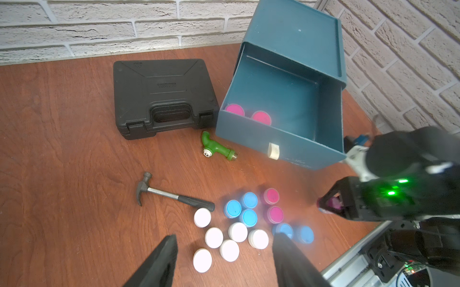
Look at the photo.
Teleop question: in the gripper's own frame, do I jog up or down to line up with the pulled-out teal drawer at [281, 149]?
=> Move down.
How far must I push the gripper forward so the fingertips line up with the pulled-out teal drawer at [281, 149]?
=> 0.152 meters forward.
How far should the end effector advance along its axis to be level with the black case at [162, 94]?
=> Close to 0.336 meters.
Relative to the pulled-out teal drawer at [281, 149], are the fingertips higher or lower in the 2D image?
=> The fingertips are lower in the 2D image.
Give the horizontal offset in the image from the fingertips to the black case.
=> From here, 0.154 meters to the left.
